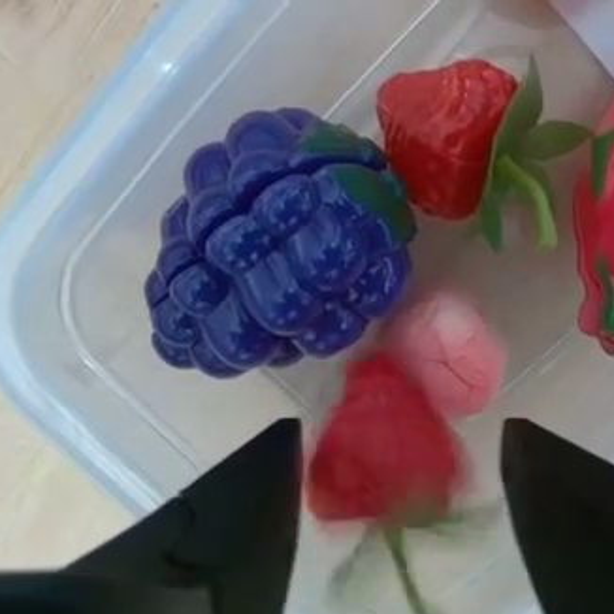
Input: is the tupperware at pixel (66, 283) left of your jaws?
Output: Yes.
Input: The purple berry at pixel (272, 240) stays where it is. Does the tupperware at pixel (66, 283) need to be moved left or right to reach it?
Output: Right.
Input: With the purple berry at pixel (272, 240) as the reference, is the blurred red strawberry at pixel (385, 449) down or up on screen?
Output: Down.
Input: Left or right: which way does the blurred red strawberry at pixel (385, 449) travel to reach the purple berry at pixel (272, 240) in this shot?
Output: Left.
